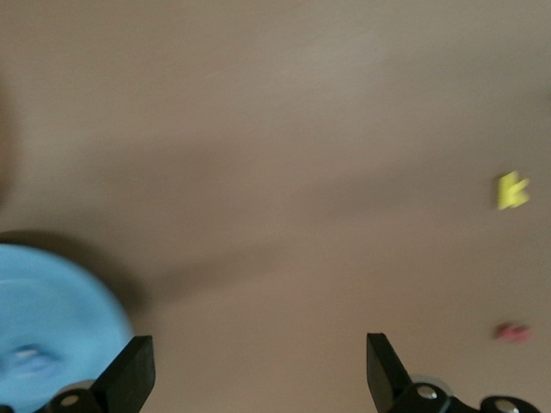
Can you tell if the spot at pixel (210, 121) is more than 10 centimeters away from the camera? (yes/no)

Yes

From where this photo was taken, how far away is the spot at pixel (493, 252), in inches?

14.5 inches

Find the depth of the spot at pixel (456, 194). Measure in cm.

34.6 centimeters

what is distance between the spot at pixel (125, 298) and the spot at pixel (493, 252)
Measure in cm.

36.5 centimeters

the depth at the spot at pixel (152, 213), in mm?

312 millimeters

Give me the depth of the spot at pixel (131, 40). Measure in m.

0.278 meters

